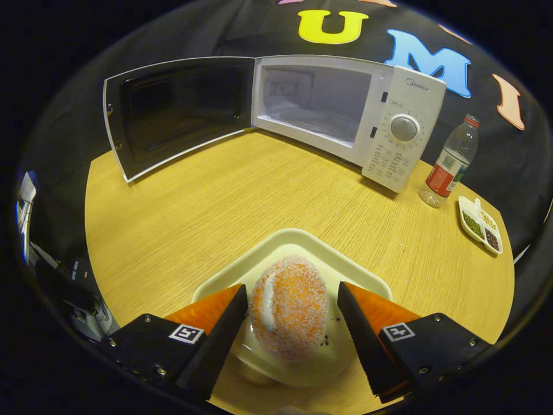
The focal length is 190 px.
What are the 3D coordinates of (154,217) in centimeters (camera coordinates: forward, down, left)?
(21.3, 1.4, 16.8)

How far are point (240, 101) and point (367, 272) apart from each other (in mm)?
446

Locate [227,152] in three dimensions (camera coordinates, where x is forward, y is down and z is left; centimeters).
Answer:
(35.1, -12.7, 10.2)

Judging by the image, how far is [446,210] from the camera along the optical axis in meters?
0.261

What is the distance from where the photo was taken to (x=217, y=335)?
0.072 meters

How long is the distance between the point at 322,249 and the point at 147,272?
0.198 metres

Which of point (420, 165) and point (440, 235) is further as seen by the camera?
point (420, 165)

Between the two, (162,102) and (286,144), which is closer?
(162,102)

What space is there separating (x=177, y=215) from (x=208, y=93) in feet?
0.928

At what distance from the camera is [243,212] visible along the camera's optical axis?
23.1cm

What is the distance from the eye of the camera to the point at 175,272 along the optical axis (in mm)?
160

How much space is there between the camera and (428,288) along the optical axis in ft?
0.474

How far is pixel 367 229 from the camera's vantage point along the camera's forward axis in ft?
0.722

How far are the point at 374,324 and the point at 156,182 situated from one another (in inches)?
13.82

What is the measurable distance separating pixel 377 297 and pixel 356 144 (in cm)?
28.6

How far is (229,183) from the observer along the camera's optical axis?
275mm

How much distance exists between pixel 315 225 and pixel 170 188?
23.0 cm

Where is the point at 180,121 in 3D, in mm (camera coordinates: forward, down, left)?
(283, -186, 189)

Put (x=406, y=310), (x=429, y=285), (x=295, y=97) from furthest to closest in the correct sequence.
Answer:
(x=295, y=97)
(x=429, y=285)
(x=406, y=310)

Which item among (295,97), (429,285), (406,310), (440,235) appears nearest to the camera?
(406,310)

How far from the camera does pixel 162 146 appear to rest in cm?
27.7

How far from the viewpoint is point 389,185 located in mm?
267
